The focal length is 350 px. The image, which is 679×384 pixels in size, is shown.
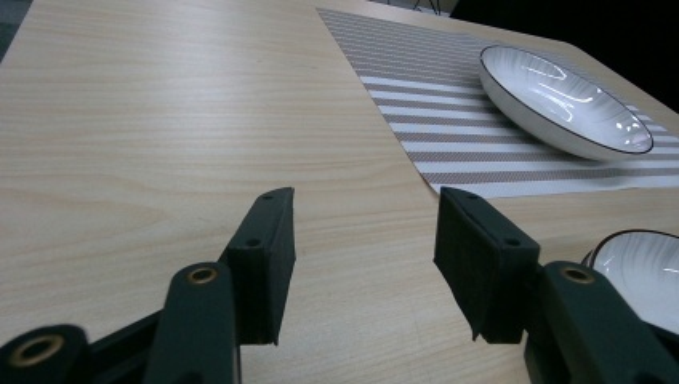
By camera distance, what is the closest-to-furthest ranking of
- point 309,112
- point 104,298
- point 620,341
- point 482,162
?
point 620,341, point 104,298, point 309,112, point 482,162

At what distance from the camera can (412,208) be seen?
21.5 cm

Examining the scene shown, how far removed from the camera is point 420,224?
0.208 metres

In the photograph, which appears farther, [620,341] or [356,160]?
[356,160]

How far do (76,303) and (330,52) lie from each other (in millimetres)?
288

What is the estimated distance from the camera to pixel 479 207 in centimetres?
8.8

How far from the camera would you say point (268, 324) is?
75mm

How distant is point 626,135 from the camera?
350 millimetres

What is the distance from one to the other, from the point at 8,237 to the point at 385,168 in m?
0.192

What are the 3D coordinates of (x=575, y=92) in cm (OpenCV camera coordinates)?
(27.7, -11.8, 40.4)

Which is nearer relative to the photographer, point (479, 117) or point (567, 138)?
point (567, 138)

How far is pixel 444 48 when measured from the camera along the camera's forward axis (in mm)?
440

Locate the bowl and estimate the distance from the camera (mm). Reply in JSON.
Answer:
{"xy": [561, 96], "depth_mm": 408}

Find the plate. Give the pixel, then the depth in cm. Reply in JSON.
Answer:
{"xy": [639, 271], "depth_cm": 19.1}

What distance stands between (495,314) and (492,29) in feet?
2.037

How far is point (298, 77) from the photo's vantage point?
28.6cm

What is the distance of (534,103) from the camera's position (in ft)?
1.306

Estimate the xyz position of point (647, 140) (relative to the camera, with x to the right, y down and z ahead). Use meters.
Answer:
(0.294, -0.050, 0.329)

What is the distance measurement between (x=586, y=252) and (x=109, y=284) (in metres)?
0.281
